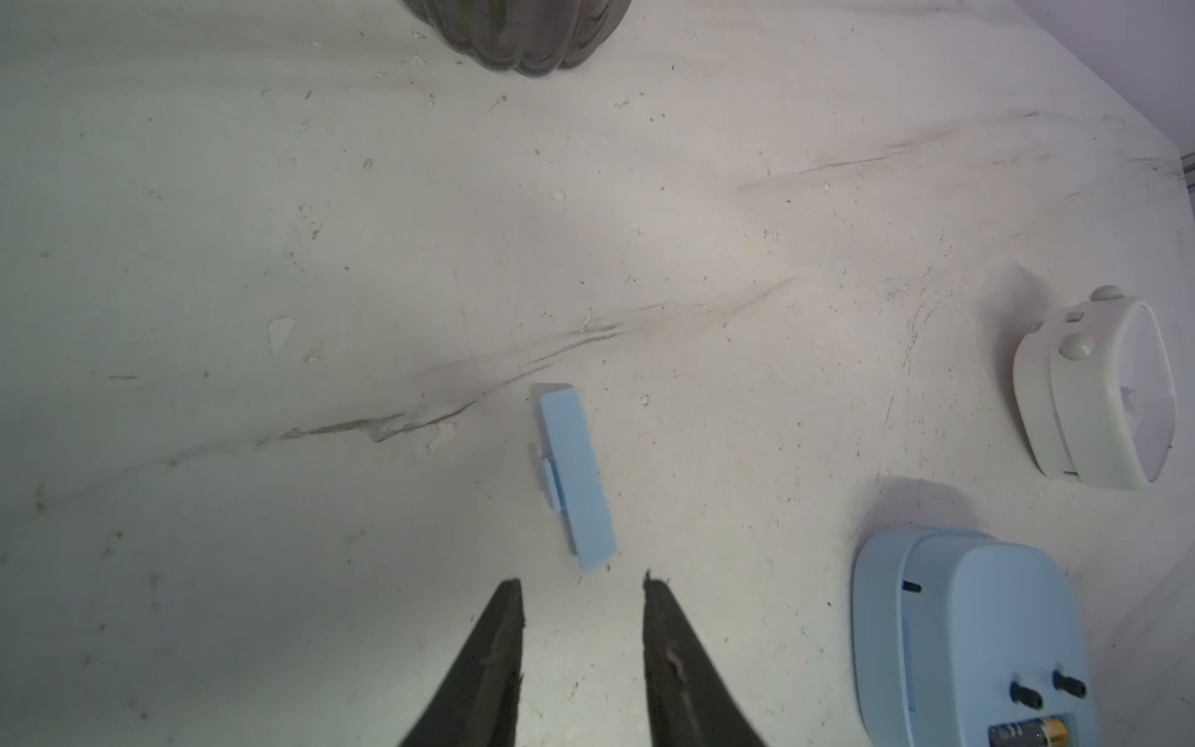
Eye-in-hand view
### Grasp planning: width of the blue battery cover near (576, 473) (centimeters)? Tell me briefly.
The blue battery cover near (576, 473) is approximately 1.8 centimetres in width.

